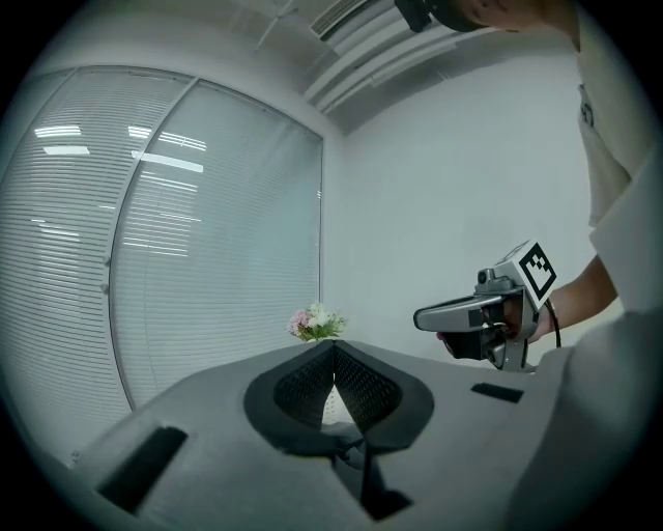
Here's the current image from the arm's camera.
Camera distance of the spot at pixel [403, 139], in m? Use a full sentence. Seen from the camera, the spot at pixel [403, 139] lies at a depth of 0.995 m.
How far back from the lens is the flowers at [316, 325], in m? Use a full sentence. The distance between the lens and the flowers at [316, 325] is 0.555 m.
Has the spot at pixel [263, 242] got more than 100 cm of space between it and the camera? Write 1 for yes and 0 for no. 0
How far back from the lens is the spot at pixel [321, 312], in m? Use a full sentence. The distance between the lens and the spot at pixel [321, 312] is 0.571 m.
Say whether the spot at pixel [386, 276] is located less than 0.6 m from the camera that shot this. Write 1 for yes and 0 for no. 0
